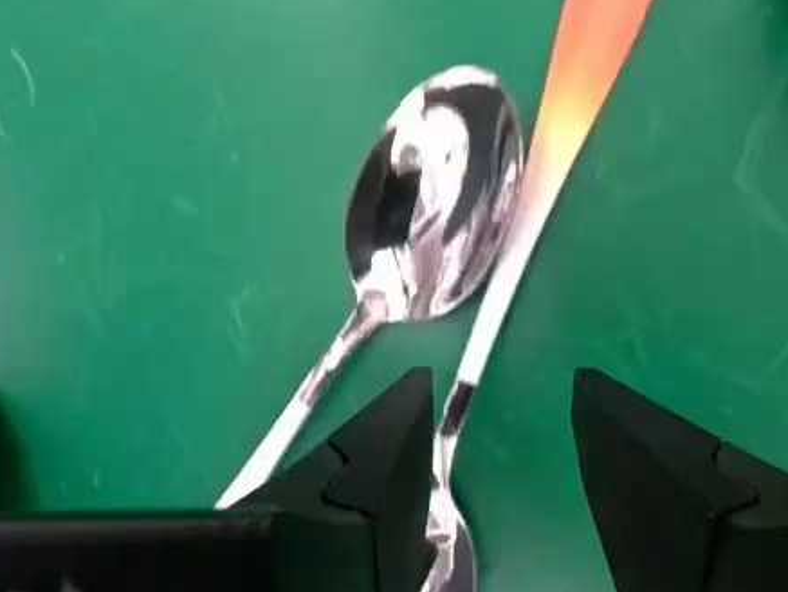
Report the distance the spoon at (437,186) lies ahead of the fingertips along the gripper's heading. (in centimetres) Approx. 2.1cm.
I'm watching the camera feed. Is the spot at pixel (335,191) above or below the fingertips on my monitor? The spot at pixel (335,191) appears above the fingertips in the 2D image.
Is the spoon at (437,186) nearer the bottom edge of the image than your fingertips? No.
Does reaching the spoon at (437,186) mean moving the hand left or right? Left, that's it.
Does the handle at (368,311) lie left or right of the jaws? Left, as far as I can tell.
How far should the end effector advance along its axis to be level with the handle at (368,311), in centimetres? Looks like 1.8cm.
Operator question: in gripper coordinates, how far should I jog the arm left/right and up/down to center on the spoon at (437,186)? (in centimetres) Move the gripper 1.3cm to the left and 3.5cm up.
